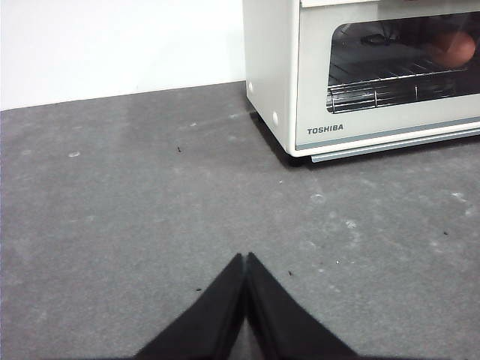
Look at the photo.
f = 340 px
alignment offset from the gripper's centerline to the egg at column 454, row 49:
right: 8.6 in, then up: 2.9 in
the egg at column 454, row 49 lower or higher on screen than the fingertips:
higher
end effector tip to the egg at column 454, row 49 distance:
14.2 in
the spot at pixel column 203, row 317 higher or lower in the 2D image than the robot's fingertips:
lower
